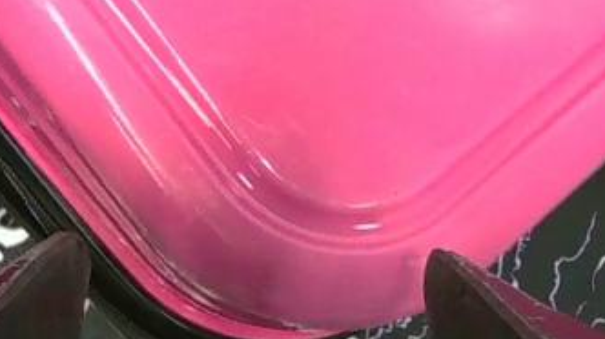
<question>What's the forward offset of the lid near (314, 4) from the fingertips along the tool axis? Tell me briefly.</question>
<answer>2.1 in along the approach axis.</answer>
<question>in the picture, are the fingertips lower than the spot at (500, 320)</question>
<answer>No.</answer>
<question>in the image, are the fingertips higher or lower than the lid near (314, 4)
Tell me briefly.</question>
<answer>The fingertips are lower in the image.</answer>
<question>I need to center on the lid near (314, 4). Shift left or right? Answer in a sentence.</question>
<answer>That's right.</answer>
